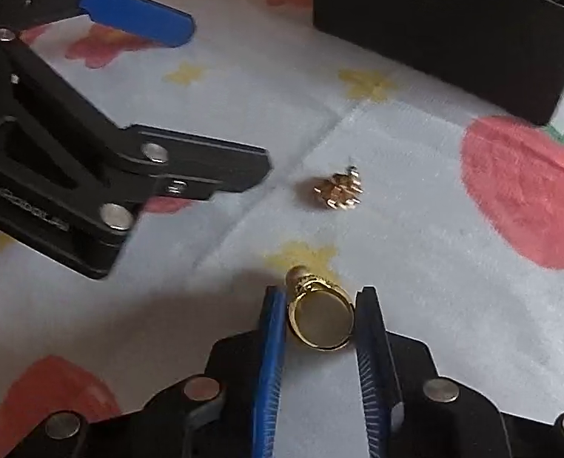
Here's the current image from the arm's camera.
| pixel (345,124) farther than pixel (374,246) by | 0.031 m |
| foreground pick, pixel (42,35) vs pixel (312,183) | Pixel (312,183) |
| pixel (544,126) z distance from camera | 0.167 m |
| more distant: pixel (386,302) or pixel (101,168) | Pixel (386,302) |
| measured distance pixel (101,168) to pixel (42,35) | 0.192 m |
